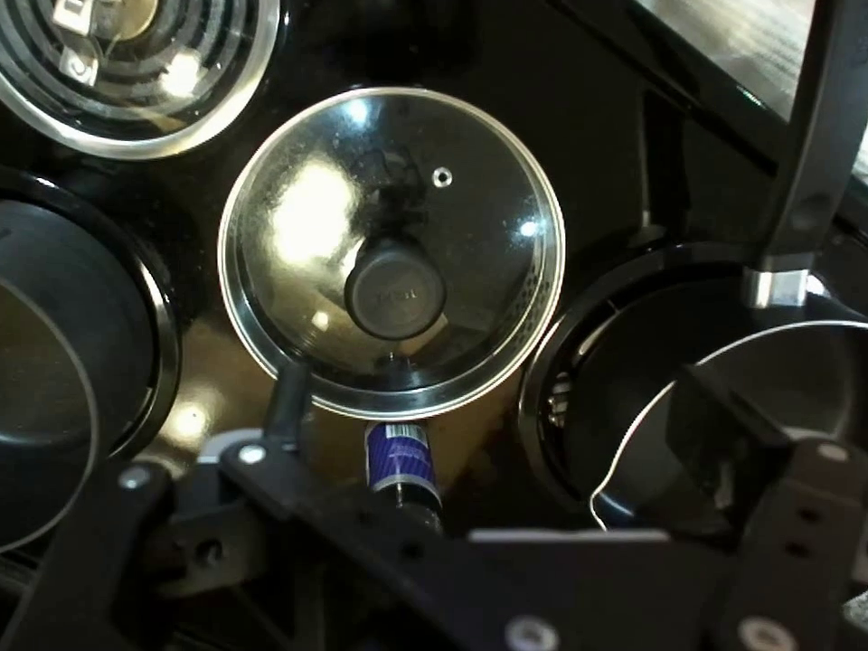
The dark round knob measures 50 millimetres across.
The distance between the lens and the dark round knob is 339 millimetres.
